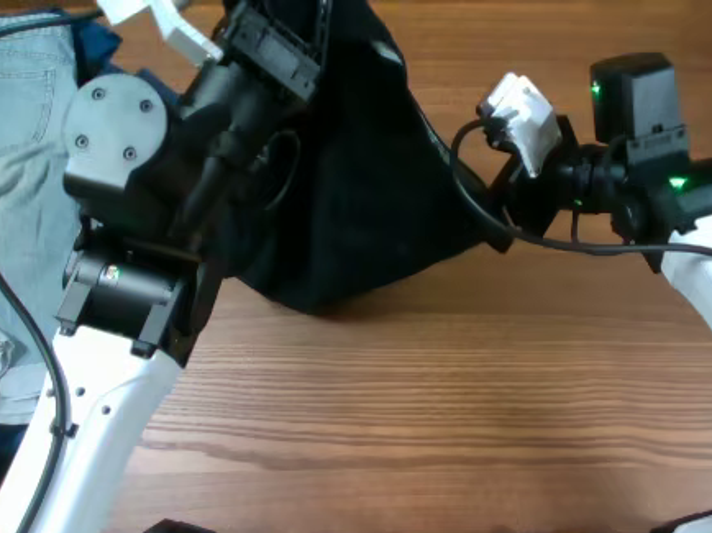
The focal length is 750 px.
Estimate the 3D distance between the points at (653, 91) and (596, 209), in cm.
12.3
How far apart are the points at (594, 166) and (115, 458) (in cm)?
42.9
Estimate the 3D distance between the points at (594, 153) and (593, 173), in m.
0.02
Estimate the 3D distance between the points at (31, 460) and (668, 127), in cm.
48.5
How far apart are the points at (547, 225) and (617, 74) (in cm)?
15.9
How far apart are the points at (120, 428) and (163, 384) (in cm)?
3.7
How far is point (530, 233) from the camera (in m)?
0.68
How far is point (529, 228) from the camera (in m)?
0.67
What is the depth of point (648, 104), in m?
0.56
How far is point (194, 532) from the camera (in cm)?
70.6
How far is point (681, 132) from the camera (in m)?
0.57
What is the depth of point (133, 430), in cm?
44.7
